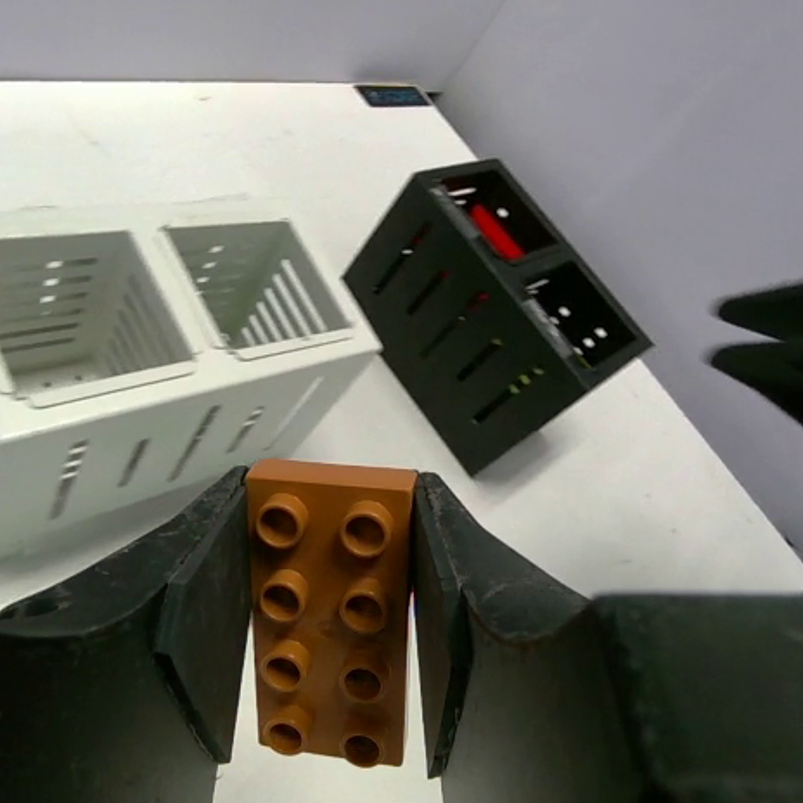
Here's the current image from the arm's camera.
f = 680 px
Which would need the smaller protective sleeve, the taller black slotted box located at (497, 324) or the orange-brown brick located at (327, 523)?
The orange-brown brick
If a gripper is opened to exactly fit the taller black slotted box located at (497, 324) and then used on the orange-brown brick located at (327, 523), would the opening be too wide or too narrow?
Too wide
